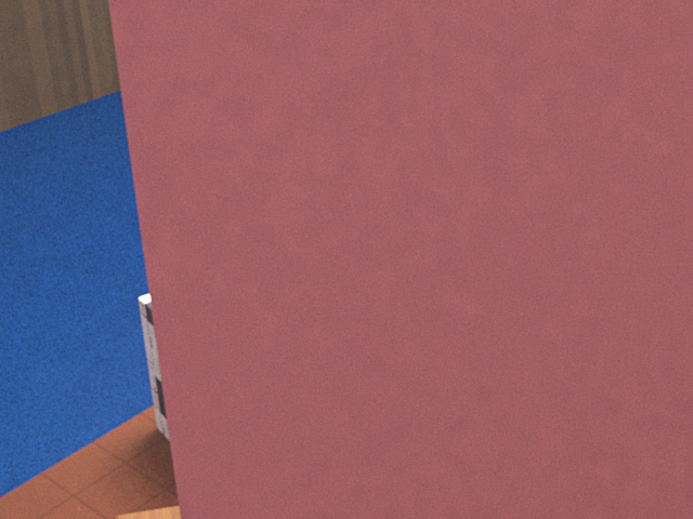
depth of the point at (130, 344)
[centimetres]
Roughly 251.1 cm.
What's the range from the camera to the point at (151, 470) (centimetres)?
Roughly 79.4 cm.
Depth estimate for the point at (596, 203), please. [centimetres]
Roughly 26.7 cm.
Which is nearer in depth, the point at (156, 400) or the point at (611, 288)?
The point at (611, 288).
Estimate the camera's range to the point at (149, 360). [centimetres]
Roughly 80.3 cm.
